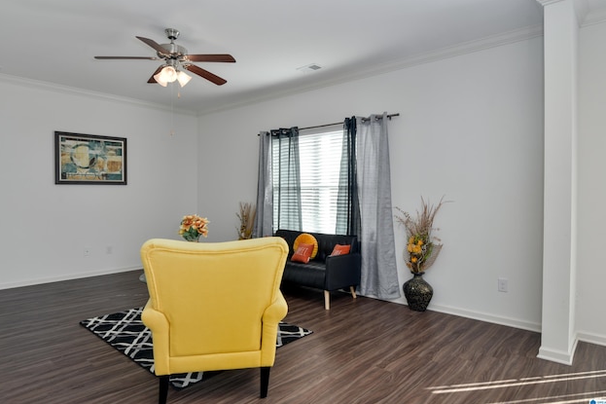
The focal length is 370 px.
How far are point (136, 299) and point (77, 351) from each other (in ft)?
4.78

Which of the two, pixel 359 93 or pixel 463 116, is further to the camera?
pixel 359 93

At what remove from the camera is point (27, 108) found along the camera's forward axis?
5030mm

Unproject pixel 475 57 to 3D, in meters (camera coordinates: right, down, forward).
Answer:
(1.75, -1.46, 3.80)

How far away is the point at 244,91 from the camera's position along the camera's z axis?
562 centimetres

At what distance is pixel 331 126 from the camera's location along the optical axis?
494 cm

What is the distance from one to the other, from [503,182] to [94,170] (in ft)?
18.1

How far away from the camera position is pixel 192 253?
82.3 inches

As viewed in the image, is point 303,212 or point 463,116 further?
point 303,212

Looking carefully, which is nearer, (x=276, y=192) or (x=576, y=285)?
(x=576, y=285)

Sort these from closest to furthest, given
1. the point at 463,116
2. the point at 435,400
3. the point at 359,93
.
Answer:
the point at 435,400 < the point at 463,116 < the point at 359,93

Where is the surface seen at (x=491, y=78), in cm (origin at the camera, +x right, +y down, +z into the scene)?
(187, -122, 369)

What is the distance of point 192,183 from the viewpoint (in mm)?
6980

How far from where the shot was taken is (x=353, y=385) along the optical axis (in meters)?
2.46

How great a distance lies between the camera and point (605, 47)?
123 inches

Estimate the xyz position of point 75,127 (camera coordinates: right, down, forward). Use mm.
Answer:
(-3336, -1098, 5461)

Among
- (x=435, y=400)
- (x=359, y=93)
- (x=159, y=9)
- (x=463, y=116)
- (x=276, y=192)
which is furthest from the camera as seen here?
(x=276, y=192)

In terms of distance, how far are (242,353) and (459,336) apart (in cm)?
206

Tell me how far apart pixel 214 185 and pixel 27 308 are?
3343 mm

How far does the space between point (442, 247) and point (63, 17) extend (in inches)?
165

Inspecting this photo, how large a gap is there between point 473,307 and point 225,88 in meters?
4.27

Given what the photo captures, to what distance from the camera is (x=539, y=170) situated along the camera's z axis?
11.2 feet

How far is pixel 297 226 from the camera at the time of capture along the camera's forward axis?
530 cm
